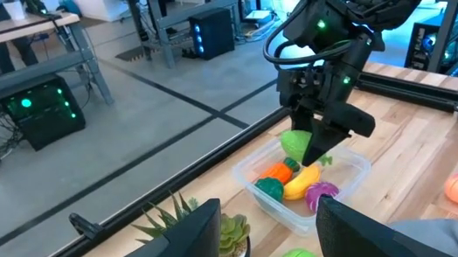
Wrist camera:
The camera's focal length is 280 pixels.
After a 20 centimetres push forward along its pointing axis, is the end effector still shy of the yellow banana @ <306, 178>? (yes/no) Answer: Yes
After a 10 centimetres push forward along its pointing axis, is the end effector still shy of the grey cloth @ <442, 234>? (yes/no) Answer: Yes
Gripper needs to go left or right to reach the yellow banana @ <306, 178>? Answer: Right
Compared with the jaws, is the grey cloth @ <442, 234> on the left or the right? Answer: Right
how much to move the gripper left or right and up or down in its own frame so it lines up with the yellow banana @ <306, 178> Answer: Right 10.1 centimetres / down 13.9 centimetres
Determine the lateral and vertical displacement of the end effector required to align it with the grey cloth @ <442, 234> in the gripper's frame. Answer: Right 24.4 centimetres / down 15.4 centimetres
